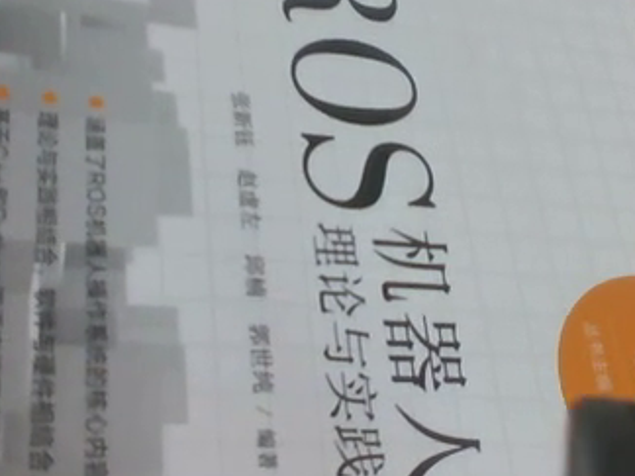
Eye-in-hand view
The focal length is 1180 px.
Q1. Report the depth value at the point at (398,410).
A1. About 8.5 inches.

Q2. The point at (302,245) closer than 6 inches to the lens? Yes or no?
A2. No.

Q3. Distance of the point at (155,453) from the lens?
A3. About 7.8 inches.

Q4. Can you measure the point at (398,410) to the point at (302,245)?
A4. About 1.5 inches.

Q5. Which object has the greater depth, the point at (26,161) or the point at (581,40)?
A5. The point at (581,40).

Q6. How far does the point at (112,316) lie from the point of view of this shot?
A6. About 8.2 inches.

